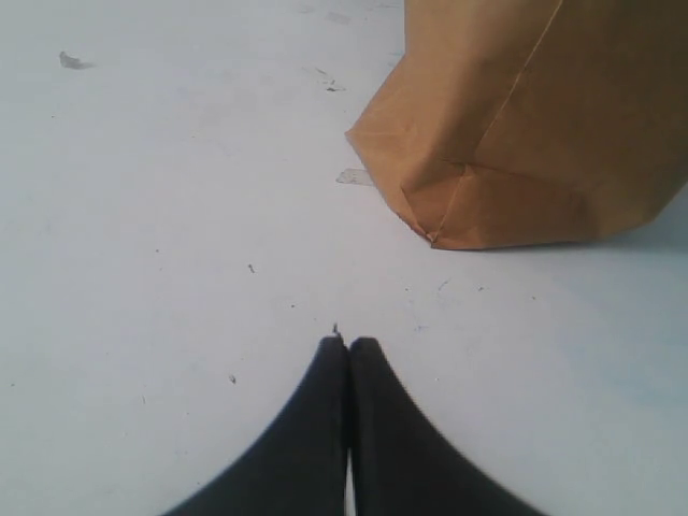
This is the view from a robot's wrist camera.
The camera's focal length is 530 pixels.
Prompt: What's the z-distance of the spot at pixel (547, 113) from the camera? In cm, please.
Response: 31.4 centimetres.

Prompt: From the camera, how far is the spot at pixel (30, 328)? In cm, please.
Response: 25.7 centimetres.

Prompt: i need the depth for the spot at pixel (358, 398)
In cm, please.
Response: 9.0 centimetres.

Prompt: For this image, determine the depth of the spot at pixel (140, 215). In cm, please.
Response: 32.9 centimetres.

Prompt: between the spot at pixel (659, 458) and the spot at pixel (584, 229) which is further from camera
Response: The spot at pixel (584, 229).

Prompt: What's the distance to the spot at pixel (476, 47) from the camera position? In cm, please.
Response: 29.6 centimetres.

